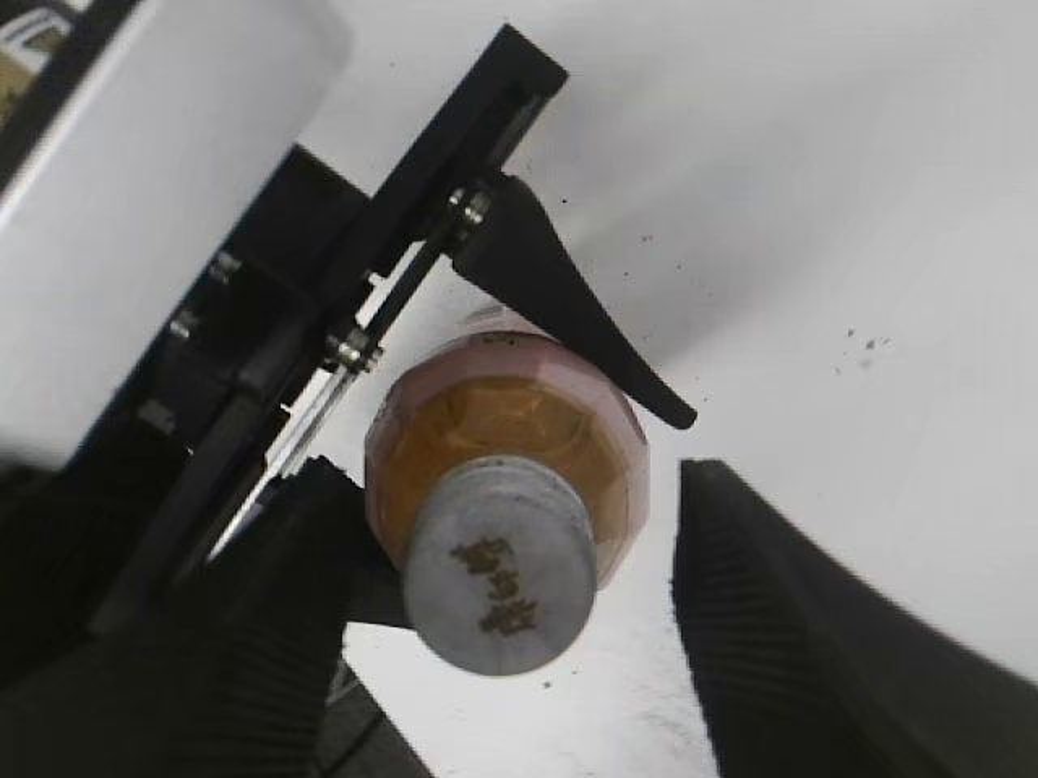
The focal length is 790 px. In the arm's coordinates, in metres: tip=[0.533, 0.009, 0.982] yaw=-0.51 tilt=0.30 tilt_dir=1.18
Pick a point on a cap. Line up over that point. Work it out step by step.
Cap: at (498, 566)
Going straight down, the gripper lands at: (515, 525)
Offset right in the image ≈ -0.002 m
Offset up in the image ≈ -0.003 m
Image right, in the arm's axes = (cos(yaw), sin(yaw)) = (cos(-0.51), sin(-0.51)) = (0.873, -0.488)
Image up, in the arm's axes = (-sin(yaw), cos(yaw)) = (0.488, 0.873)
Move = offset right × image right + offset up × image up = -0.002 × (0.873, -0.488) + (-0.003) × (0.488, 0.873) = (-0.003, -0.002) m
Goal = tip + move = (0.533, 0.009) + (-0.003, -0.002) = (0.530, 0.007) m
Distance to move = √((-0.003)² + (-0.002)²) = 0.004 m
Already lined up (within 0.02 m)? 0.004 < 0.02, so yes
